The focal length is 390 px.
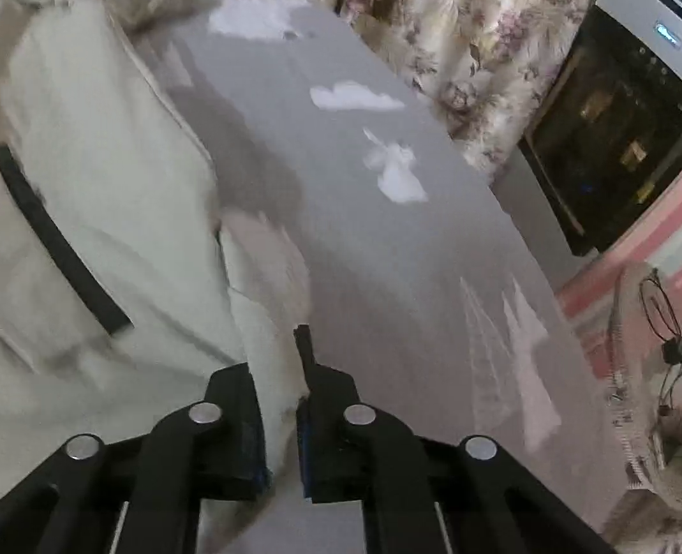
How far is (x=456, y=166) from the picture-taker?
10.59 inches

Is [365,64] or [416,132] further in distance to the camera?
[365,64]

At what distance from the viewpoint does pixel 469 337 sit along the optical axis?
191mm

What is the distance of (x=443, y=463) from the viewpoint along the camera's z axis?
0.072m

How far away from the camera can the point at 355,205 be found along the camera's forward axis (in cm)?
21.4

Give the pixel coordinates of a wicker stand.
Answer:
[659,395]

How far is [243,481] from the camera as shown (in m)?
0.064

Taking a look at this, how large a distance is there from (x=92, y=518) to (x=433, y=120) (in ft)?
1.054

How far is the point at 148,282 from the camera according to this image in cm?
14.3

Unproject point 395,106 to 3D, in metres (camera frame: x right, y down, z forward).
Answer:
(0.047, -0.132, 0.290)

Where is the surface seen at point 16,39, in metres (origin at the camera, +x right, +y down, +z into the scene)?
(-0.226, -0.169, 0.170)

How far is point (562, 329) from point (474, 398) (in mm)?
92

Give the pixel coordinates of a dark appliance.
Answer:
(621, 114)

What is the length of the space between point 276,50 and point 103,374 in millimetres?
286

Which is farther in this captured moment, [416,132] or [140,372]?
[416,132]

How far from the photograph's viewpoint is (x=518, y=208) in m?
0.868

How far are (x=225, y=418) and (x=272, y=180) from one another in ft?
0.503

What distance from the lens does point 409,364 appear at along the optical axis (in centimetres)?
17.3

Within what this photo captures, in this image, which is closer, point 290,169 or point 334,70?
point 290,169
